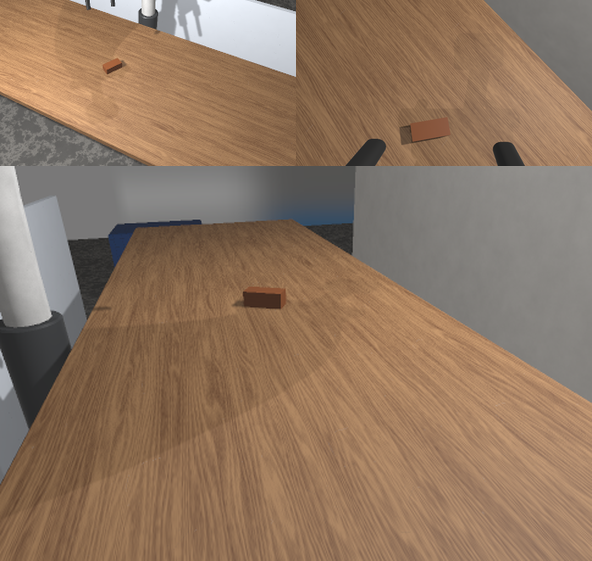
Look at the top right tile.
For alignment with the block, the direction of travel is left.
